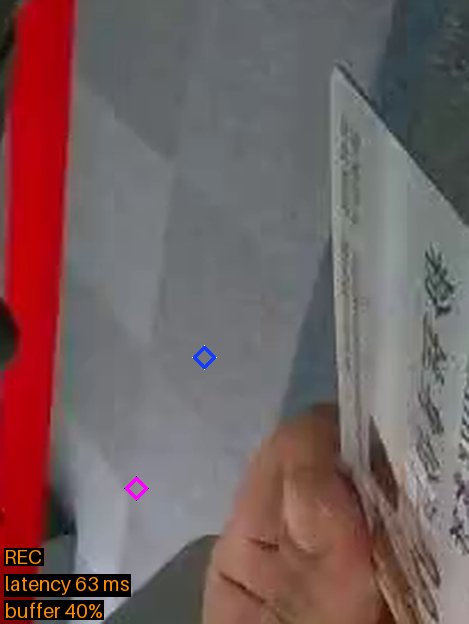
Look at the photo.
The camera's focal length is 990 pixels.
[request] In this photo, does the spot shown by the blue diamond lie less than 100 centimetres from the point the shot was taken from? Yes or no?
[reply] No.
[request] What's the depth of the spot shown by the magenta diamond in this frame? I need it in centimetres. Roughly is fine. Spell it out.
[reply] Two hundred fifty-nine centimetres.
